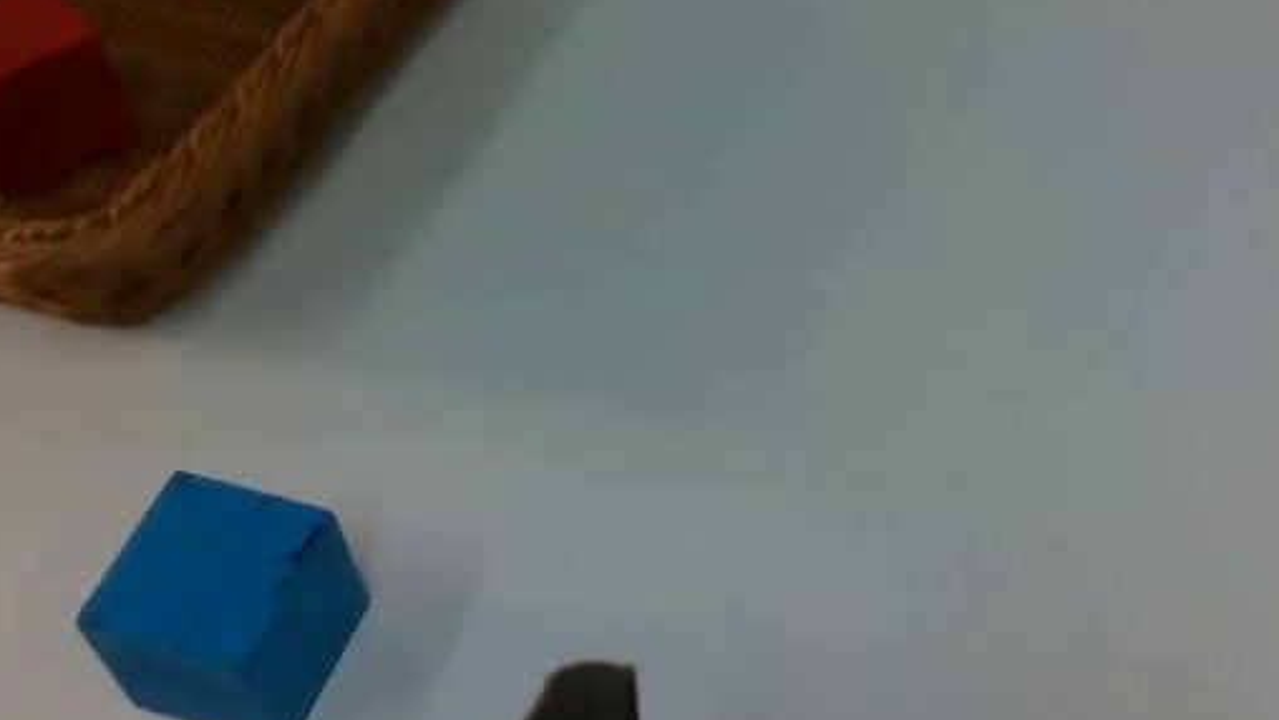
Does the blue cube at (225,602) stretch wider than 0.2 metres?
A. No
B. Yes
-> A. No
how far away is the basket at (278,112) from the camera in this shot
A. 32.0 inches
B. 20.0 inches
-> B. 20.0 inches
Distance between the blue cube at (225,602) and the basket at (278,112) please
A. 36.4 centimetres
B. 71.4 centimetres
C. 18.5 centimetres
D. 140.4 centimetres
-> C. 18.5 centimetres
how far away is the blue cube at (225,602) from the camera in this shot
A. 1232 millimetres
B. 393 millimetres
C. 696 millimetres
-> B. 393 millimetres
